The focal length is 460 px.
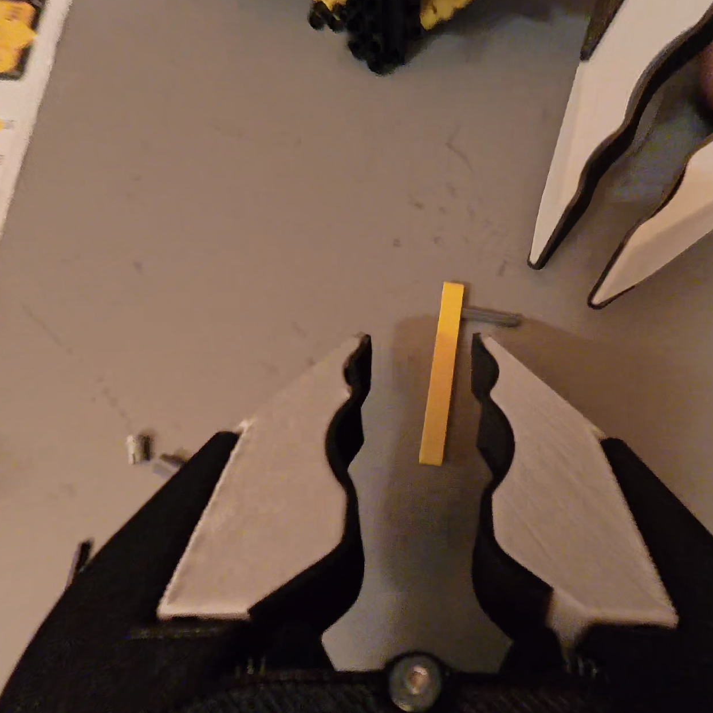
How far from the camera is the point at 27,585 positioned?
0.159 metres

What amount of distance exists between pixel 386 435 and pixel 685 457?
11.2 cm

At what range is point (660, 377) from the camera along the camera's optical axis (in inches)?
6.49

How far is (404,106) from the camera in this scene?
220mm

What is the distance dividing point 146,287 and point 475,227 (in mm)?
134

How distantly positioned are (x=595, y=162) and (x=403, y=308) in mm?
84

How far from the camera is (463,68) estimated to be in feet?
0.742

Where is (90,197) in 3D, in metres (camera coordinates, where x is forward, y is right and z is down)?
(0.212, -0.105, -0.064)

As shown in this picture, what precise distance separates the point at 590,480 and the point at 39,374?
0.190 meters

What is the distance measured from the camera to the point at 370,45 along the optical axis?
8.44 inches

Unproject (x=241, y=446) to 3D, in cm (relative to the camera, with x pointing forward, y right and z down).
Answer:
(9.5, -2.2, 1.8)

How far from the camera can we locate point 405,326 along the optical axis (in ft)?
0.595

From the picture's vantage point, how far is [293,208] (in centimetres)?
20.4

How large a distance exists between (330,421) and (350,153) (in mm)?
153

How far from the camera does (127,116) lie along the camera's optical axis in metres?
0.226

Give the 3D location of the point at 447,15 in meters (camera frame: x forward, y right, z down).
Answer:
(0.218, 0.044, -0.154)

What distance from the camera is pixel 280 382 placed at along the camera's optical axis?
177mm
